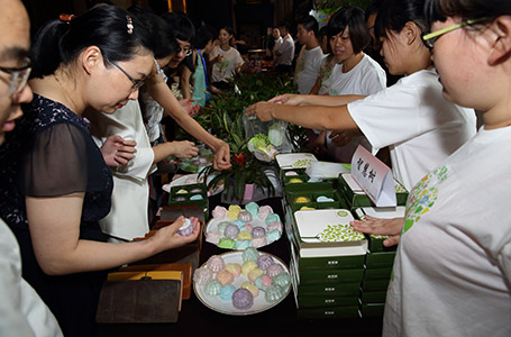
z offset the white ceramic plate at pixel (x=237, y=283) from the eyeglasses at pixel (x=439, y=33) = 37.5cm
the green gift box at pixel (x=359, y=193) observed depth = 105.4cm
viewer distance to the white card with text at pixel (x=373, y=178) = 101.5cm
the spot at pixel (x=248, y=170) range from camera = 149.5cm
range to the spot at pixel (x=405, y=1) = 104.2cm
